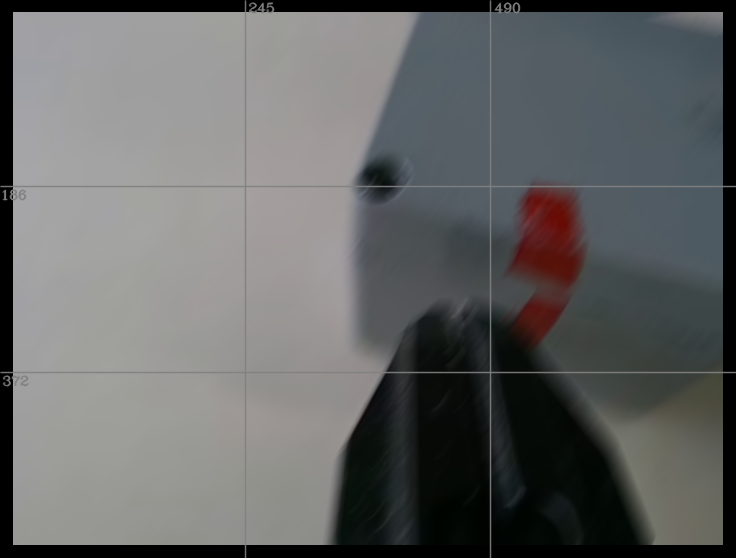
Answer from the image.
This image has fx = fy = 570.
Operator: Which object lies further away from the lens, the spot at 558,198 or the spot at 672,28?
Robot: spot at 672,28
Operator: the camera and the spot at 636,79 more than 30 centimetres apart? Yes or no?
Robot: no
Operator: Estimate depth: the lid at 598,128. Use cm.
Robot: 10.4
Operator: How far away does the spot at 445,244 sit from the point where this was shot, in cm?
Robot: 9.6
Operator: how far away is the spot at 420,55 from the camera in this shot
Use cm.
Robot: 11.4
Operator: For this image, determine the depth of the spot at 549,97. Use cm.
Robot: 10.8
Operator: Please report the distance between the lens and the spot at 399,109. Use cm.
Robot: 10.5
